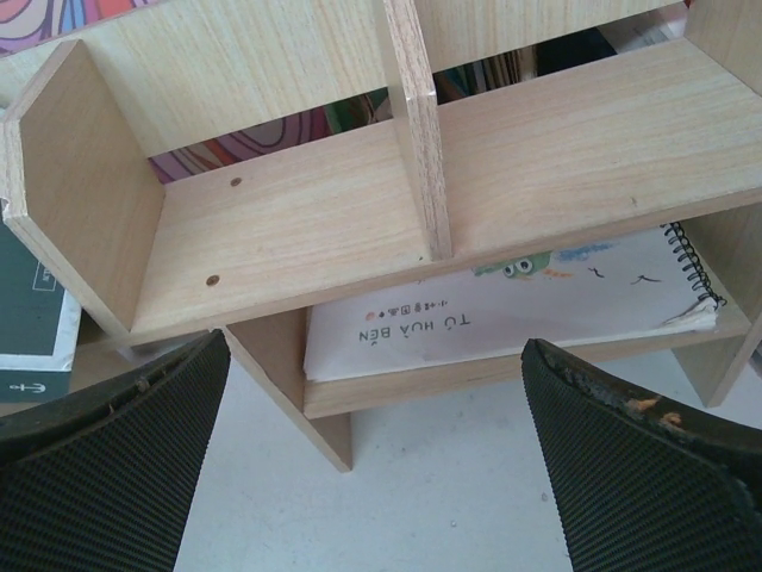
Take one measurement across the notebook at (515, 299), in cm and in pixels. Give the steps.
Real size ≈ 28.3 cm
Endpoints: (310, 328), (705, 274)
Apparent size = √((705 - 310)² + (328 - 274)²) = 399 px
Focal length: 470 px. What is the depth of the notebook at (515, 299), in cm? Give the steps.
Distance = focal length × real size / apparent size = 470 × 28.3 / 399 = 33.3 cm
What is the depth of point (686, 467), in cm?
7.0
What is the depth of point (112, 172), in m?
0.28
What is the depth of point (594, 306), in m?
0.32
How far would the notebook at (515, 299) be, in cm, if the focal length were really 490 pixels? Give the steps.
Distance = focal length × real size / apparent size = 490 × 28.3 / 399 = 34.8 cm
